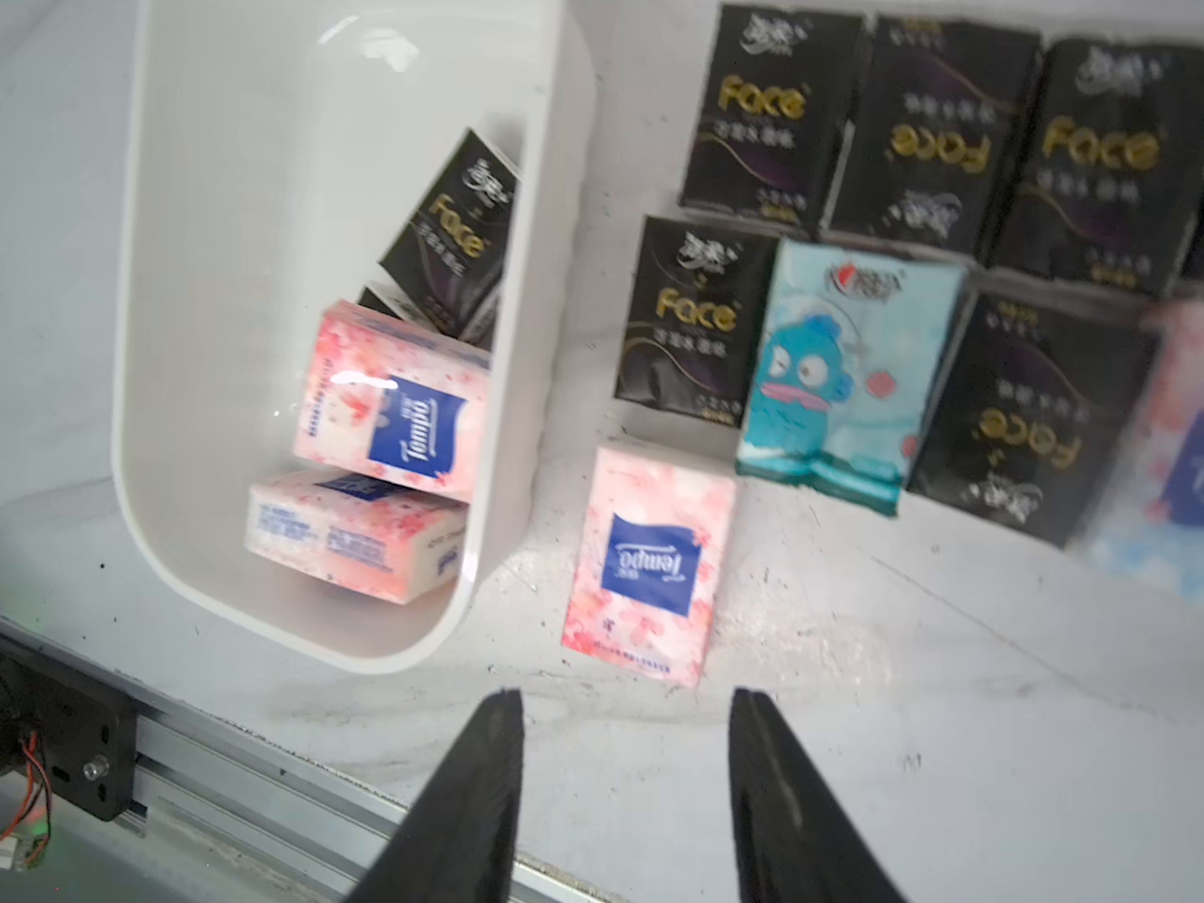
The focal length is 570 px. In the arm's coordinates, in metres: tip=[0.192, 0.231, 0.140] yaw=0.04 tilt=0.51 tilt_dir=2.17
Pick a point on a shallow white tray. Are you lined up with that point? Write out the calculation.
Shallow white tray: at (137, 248)
Spot straight below the gripper: (714, 553)
Gap right in the picture ≈ -0.203 m
Gap up in the picture ≈ 0.097 m
Picture right, in the arm's axes = (cos(yaw), sin(yaw)) = (cos(0.04), sin(0.04)) = (0.999, 0.040)
Picture up, in the arm's axes = (-sin(yaw), cos(yaw)) = (-0.040, 0.999)
Move = gap right × picture right + gap up × picture up = -0.203 × (0.999, 0.040) + 0.097 × (-0.040, 0.999) = (-0.207, 0.089) m
Goal = tip + move = (0.192, 0.231) + (-0.207, 0.089) = (-0.015, 0.320) m
Length of the move = √((-0.207)² + 0.089²) = 0.225 m
Lined up (within 0.02 m)? 0.225 ≥ 0.02, so no
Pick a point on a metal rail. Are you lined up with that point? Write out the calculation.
Metal rail: at (230, 763)
Spot straight below the gripper: (714, 553)
Gap right in the picture ≈ -0.260 m
Gap up in the picture ≈ -0.139 m
Picture right, in the arm's axes = (cos(yaw), sin(yaw)) = (cos(0.04), sin(0.04)) = (0.999, 0.040)
Picture up, in the arm's axes = (-sin(yaw), cos(yaw)) = (-0.040, 0.999)
Move = gap right × picture right + gap up × picture up = -0.260 × (0.999, 0.040) + (-0.139) × (-0.040, 0.999) = (-0.254, -0.149) m
Goal = tip + move = (0.192, 0.231) + (-0.254, -0.149) = (-0.062, 0.082) m
Length of the move = √((-0.254)² + (-0.149)²) = 0.294 m
Lined up (within 0.02 m)? 0.294 ≥ 0.02, so no
